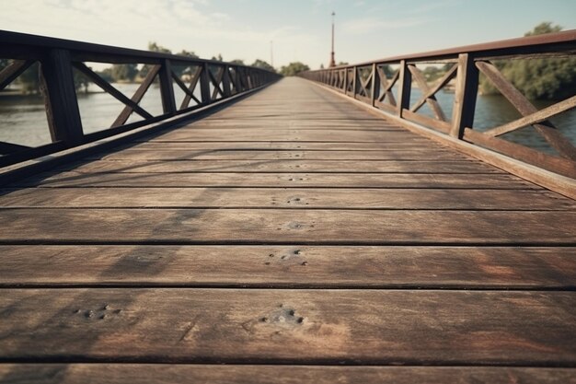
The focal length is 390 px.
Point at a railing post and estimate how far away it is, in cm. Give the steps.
Location: (61, 98)
Edge pixels: (54, 49), (68, 145)
Apparent size = √((68 − 54)² + (145 − 49)²) = 97 px
Real size ≈ 83.7 cm
Depth = focal length × real size ÷ apparent size = 390 × 83.7 ÷ 97 = 336.5 cm
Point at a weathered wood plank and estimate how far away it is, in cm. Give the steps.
Location: (278, 182)
Edge pixels: (17, 182), (535, 186)
Apparent size = √((535 − 17)² + (186 − 182)²) = 518 px
Real size ≈ 398.7 cm
Depth = focal length × real size ÷ apparent size = 390 × 398.7 ÷ 518 = 300.2 cm
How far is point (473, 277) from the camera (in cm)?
182.6
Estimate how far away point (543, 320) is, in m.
1.610
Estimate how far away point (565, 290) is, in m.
1.755
